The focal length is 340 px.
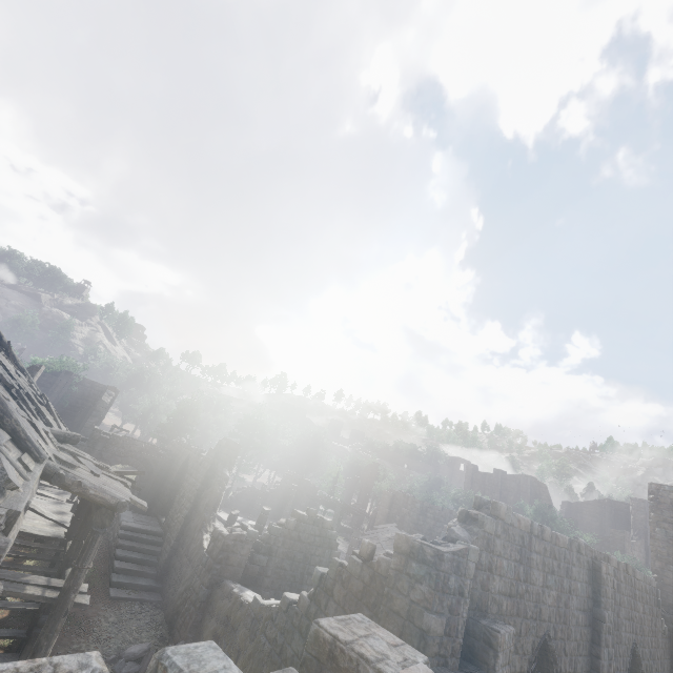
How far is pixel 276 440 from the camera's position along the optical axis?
207 feet

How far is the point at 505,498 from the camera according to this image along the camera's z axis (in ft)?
152

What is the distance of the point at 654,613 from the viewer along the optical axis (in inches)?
613

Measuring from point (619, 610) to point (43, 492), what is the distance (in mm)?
25661

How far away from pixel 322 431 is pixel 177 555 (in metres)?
44.5

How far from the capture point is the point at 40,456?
883cm

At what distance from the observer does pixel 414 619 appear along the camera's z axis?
681 centimetres

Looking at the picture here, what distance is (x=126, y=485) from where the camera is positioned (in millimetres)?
12023

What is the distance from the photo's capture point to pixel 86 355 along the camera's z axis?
78.4 meters

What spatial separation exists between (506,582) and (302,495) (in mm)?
32383

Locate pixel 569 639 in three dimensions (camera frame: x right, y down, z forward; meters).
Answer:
(7.30, 9.51, 10.55)

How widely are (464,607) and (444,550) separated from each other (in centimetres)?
143

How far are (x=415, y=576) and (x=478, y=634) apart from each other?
218 centimetres

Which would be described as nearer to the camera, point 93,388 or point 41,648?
point 41,648

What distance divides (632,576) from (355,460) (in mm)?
59096

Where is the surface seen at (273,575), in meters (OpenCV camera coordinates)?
(-2.81, 10.73, 15.09)

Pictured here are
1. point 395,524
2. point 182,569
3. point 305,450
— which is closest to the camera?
point 182,569

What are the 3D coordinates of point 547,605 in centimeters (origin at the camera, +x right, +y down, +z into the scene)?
(629, 801, 1003)

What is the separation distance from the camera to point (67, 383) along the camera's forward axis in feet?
123

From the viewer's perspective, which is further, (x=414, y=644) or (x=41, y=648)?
(x=41, y=648)

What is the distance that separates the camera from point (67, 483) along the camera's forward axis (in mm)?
9391

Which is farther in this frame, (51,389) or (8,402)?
(51,389)

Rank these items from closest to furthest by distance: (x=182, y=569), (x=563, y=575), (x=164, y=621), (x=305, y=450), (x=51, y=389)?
1. (x=563, y=575)
2. (x=164, y=621)
3. (x=182, y=569)
4. (x=51, y=389)
5. (x=305, y=450)
